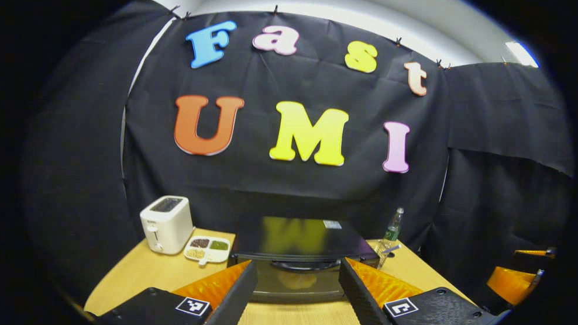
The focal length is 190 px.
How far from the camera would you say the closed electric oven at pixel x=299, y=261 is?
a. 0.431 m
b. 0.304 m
b

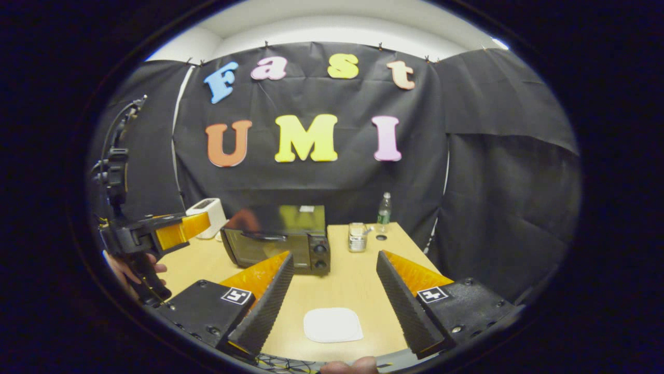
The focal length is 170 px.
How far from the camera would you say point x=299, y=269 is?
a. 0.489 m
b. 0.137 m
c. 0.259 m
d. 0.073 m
a

